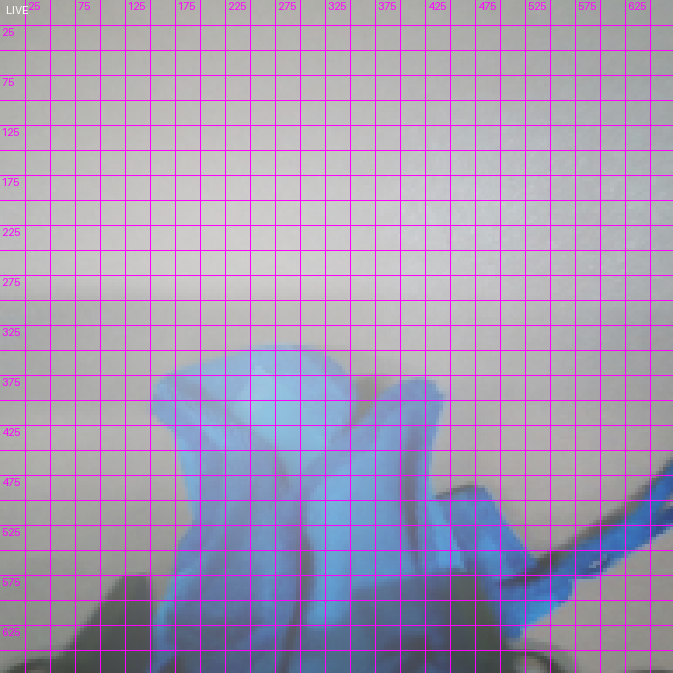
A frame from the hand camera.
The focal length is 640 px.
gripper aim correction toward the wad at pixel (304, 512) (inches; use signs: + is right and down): +0.1, -1.3
